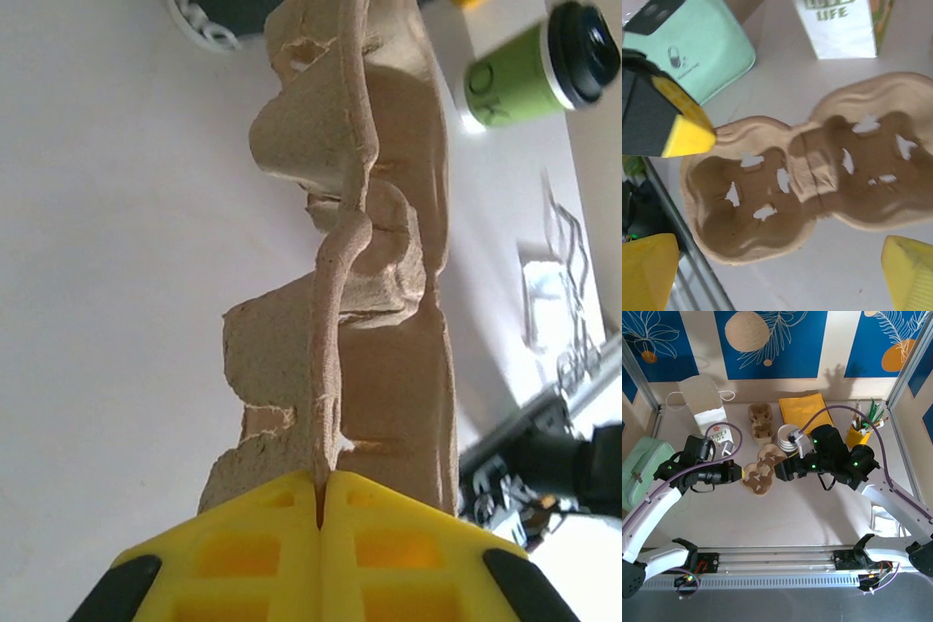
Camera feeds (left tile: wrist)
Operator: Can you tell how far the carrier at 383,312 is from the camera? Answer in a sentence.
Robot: Along the camera's viewing axis, the carrier at 383,312 is 15.3 centimetres out.
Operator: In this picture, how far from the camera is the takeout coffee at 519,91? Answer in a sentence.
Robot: Relative to the camera, the takeout coffee at 519,91 sits at a depth of 44.5 centimetres.
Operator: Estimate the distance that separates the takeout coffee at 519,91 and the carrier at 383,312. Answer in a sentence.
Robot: The segment joining the takeout coffee at 519,91 and the carrier at 383,312 has a length of 38.7 centimetres.
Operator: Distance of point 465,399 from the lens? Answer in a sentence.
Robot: From the viewpoint of this photo, point 465,399 is 48.3 centimetres away.
